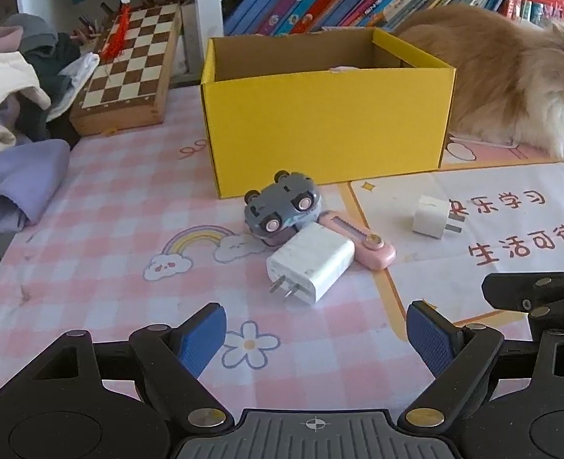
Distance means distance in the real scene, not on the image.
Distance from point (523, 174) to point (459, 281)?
Around 21.1 centimetres
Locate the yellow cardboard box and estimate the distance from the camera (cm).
(326, 124), 32.1 centimetres
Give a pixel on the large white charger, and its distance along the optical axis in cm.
(311, 262), 25.3 centimetres
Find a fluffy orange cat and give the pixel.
(531, 84)
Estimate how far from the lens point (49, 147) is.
Around 37.7 centimetres
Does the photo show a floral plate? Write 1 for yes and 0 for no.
0
